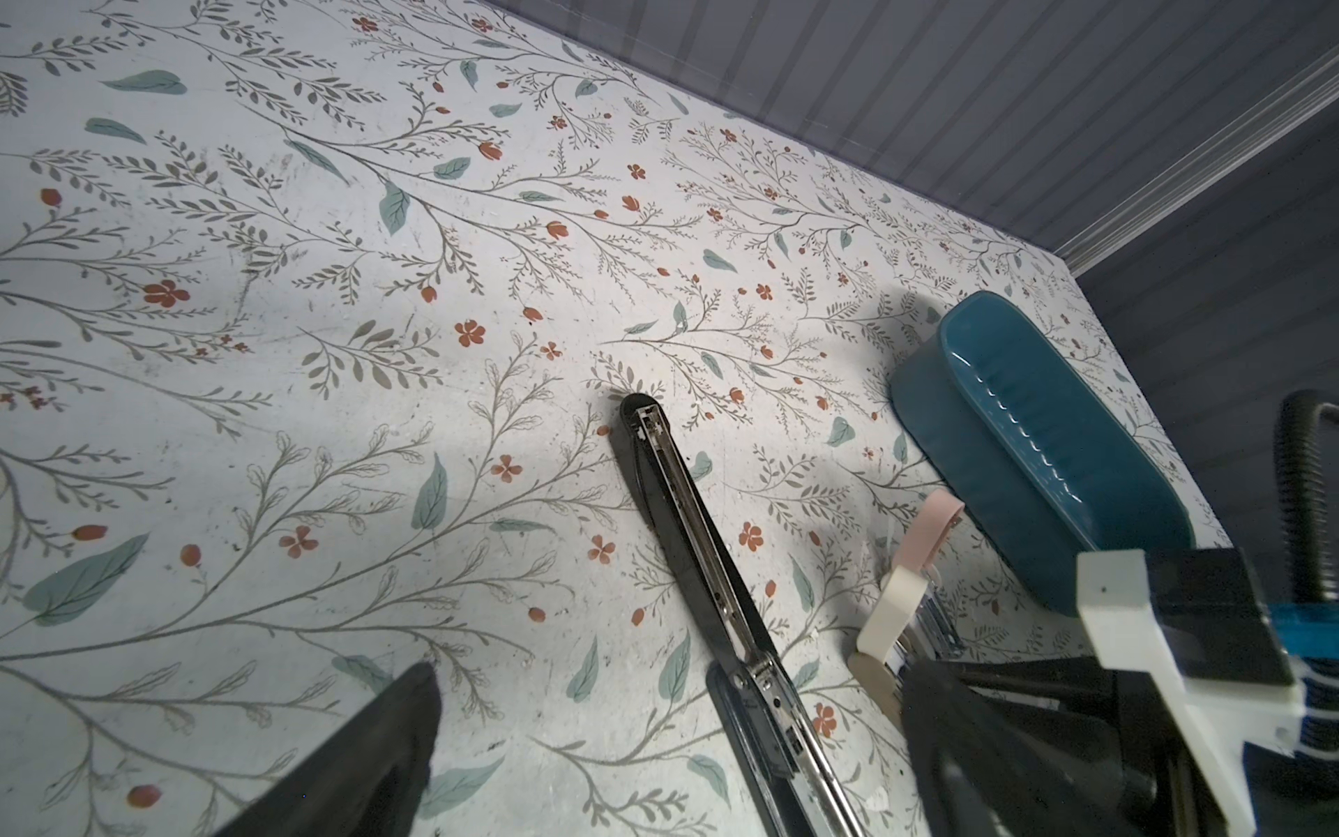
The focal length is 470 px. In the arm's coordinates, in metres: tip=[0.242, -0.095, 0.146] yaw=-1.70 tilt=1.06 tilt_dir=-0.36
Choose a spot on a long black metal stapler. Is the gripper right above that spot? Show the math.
Long black metal stapler: pixel (802, 800)
Going straight down, the gripper lands at: (545, 710)
Gap right in the image ≈ 0.119 m
Gap up in the image ≈ -0.034 m
Image right, in the arm's axes = (cos(yaw), sin(yaw)) = (cos(-1.70), sin(-1.70)) = (-0.129, -0.992)
Image up, in the arm's axes = (-sin(yaw), cos(yaw)) = (0.992, -0.129)
Move = gap right × image right + gap up × image up = 0.119 × (-0.129, -0.992) + (-0.034) × (0.992, -0.129) = (-0.049, -0.114) m
Goal = tip + move = (0.242, -0.095) + (-0.049, -0.114) = (0.193, -0.209) m
Length of the move = √((-0.049)² + (-0.114)²) = 0.124 m
Lined up (within 0.02 m)? 0.124 ≥ 0.02, so no
